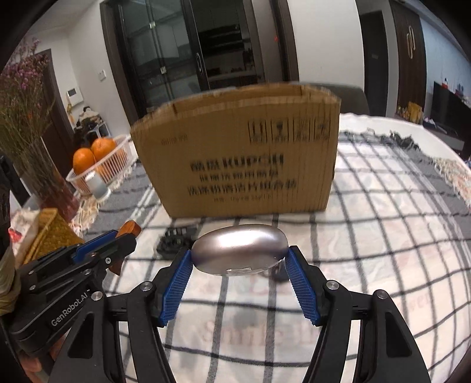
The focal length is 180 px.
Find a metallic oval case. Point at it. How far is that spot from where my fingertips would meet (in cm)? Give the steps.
Where the fingertips would meet: pixel (239, 252), depth ~ 12.9 cm
Metallic oval case: pixel (243, 249), depth ~ 9.8 cm
Forward = object depth - fingertip depth = 9.8 - 12.9 = -3.1 cm
Right of the fingertips ~ 0.1 cm
Down from the fingertips ~ -1.1 cm
Straight-line distance = sqrt(forward**2 + right**2 + down**2) = sqrt((-3.1)**2 + 0.1**2 + (-1.1)**2) = 3.3 cm
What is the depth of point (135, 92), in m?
1.293
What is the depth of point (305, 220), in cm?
22.8
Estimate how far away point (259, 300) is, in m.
0.165
